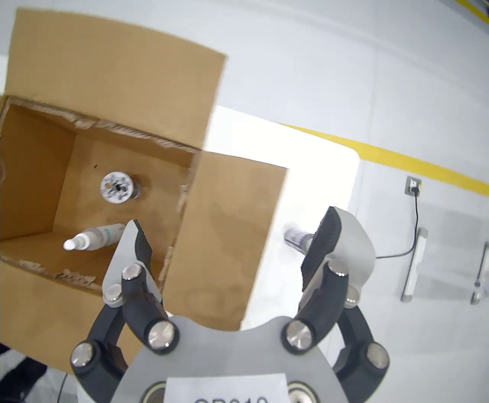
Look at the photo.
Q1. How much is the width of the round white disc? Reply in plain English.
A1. 2.4 inches wide.

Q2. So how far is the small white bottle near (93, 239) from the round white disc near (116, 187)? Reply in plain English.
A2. Estimated: 3.9 inches.

